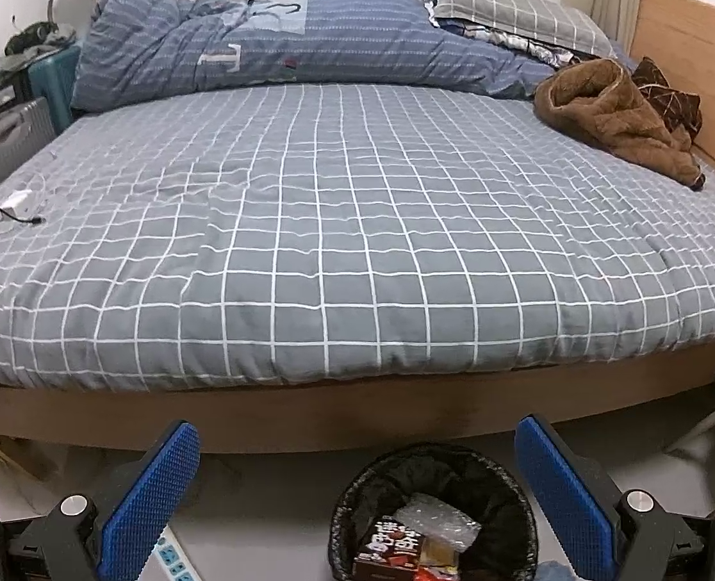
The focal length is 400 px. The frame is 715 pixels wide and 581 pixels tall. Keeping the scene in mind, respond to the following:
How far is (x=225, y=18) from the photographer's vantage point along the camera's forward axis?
95.1 centimetres

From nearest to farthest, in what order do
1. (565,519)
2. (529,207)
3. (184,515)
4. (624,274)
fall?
(565,519) → (624,274) → (529,207) → (184,515)

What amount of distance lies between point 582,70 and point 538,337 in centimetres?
82.9

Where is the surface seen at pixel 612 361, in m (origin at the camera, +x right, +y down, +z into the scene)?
(0.320, 0.084, 0.413)

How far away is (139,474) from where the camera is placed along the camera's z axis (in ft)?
0.251

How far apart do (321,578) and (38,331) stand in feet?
2.038

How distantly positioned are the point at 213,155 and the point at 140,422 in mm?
455

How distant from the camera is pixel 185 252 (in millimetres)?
420

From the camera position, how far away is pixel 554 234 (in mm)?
472

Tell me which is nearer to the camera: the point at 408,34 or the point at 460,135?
the point at 460,135

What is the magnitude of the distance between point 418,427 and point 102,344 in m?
0.402

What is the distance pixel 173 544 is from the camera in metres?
0.595

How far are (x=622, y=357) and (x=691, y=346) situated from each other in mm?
209

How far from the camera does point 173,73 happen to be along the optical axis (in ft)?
3.183

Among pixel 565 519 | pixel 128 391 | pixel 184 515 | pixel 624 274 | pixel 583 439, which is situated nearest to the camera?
pixel 565 519

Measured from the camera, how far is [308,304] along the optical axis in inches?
14.79

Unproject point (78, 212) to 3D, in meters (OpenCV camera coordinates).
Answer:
(-0.434, -0.128, 0.494)

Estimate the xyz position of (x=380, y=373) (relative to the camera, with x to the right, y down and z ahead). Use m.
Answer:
(0.022, 0.080, 0.378)

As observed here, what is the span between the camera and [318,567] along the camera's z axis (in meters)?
0.597

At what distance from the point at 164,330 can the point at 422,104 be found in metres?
0.856

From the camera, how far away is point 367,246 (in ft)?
1.411

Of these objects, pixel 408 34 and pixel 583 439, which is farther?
pixel 408 34

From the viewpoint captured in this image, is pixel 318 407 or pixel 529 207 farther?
pixel 529 207
